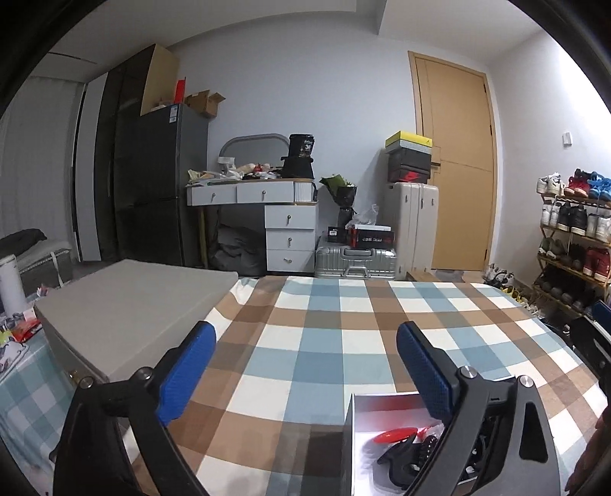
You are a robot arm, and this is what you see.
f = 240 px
How far is the tablecloth at (325, 343) from the point at (215, 199) in meters? Just the number. -> 1.454
What's the distance to the tablecloth at (325, 343) from the camera position in meters? Just the number. -> 0.334
If you measured from the camera, would the point at (300, 363) or the point at (377, 181) be closer? -> point at (300, 363)
What's the camera depth reading for the point at (215, 199) in meters? Just the number. -> 1.511
What distance is the point at (251, 297) from the camera at in meters? Just the number. -> 0.475
Check whether the point at (417, 430) lies at a greater depth than the point at (463, 349). -> no
